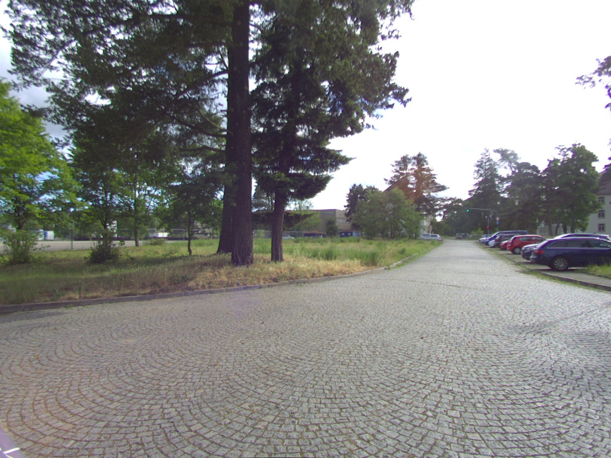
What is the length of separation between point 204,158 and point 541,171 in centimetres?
6829

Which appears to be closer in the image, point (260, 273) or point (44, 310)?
point (44, 310)

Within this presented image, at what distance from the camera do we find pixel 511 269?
17920 mm

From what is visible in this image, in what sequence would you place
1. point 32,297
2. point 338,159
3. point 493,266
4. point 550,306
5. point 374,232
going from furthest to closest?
point 374,232 > point 493,266 > point 338,159 > point 32,297 > point 550,306

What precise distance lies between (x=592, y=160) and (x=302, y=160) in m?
80.7

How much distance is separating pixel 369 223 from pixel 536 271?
5779 cm

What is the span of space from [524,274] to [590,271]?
8.05 ft

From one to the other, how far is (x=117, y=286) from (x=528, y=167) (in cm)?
7437

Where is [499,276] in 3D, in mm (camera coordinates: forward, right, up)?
(14174, 6940, -1674)

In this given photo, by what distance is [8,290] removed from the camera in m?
9.35

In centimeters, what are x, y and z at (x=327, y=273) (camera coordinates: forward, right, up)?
(1442, 80, -161)

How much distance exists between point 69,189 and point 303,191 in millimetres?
18582

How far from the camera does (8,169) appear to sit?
57.3 ft

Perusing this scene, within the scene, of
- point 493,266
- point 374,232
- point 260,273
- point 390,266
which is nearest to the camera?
point 260,273

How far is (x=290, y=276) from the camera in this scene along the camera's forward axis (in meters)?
12.8

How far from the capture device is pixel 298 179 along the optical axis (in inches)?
539

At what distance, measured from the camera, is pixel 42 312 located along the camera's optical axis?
8.13 m

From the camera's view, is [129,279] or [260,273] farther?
[260,273]

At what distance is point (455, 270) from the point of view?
1686 centimetres

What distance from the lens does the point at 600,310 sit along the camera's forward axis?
784 cm

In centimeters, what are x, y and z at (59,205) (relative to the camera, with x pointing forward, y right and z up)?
(2673, -1793, 171)

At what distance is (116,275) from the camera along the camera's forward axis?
1185cm

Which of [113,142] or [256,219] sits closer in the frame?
[113,142]
